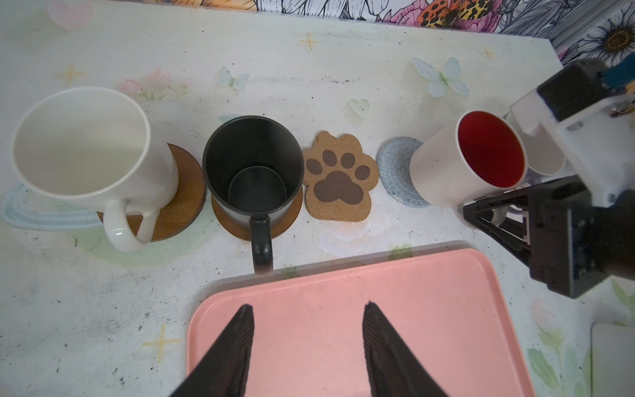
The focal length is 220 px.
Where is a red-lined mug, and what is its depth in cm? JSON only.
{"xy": [437, 172], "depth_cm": 24.3}
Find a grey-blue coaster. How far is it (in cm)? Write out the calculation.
Location: (396, 167)
Edges: (397, 136), (405, 205)
Span in the image = sqrt((405 - 397)^2 + (205 - 136)^2) = 69 px
Actual span: about 10.0 cm
Distance = focal length * actual span / span in the image = 220 * 10.0 / 69 = 31.9 cm
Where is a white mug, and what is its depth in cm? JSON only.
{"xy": [81, 144], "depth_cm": 18.5}
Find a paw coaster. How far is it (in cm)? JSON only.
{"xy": [338, 179], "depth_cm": 30.0}
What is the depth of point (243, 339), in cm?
8.1
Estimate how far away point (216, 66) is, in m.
0.323
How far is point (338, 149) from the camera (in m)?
0.314
